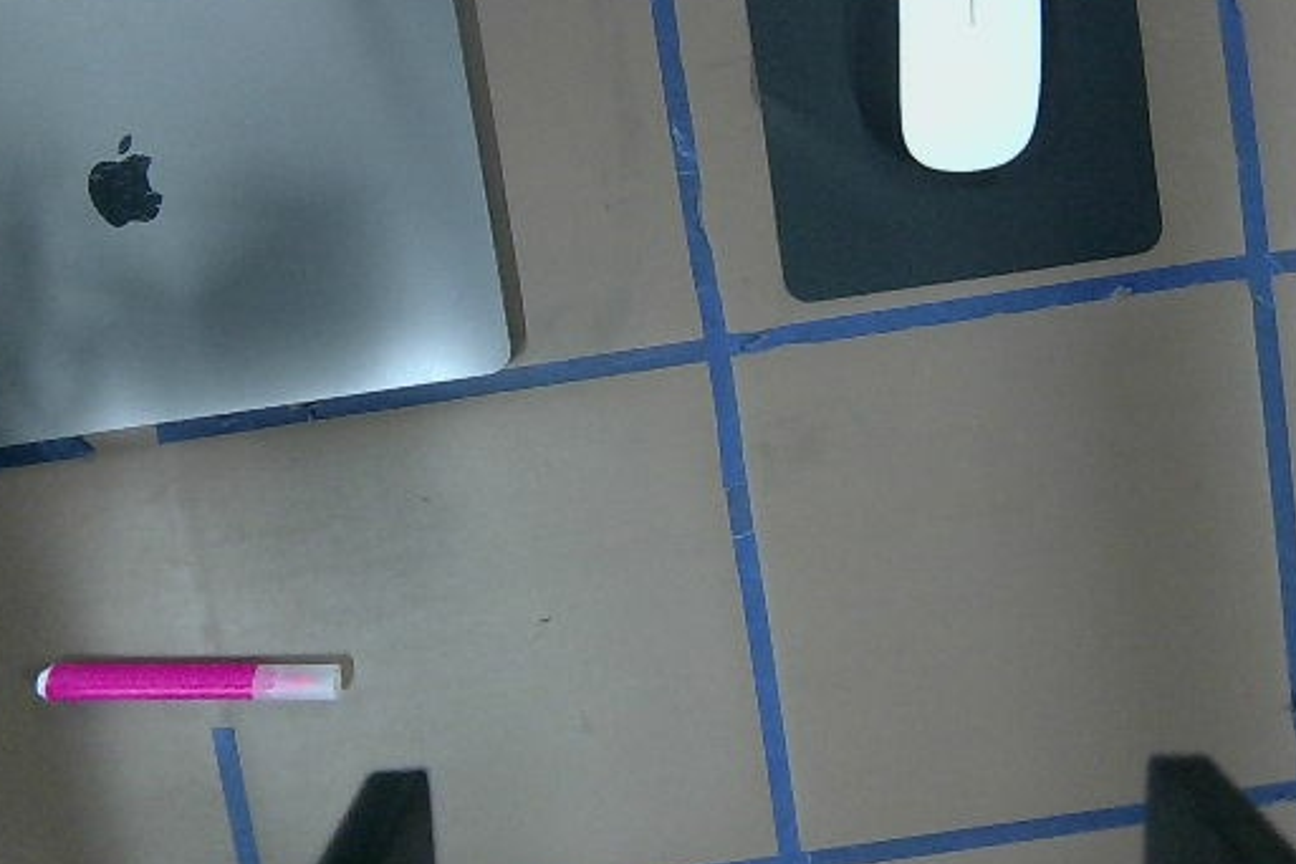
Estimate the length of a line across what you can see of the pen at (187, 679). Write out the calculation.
Real span ≈ 13.5 cm
Endpoints: (36, 681), (347, 678)
Span in pixels = √((347 − 36)² + (681 − 678)²) = 311 px
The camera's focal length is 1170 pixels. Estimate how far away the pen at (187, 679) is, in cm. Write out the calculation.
Distance from the camera = focal length × real span ÷ span in pixels = 1170 × 13.5 ÷ 311 = 50.8 cm
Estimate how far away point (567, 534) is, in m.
0.515
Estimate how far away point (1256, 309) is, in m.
0.506
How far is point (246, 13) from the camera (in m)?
0.486
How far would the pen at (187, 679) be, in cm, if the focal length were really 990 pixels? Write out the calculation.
Distance from the camera = focal length × real span ÷ span in pixels = 990 × 13.5 ÷ 311 = 43.0 cm
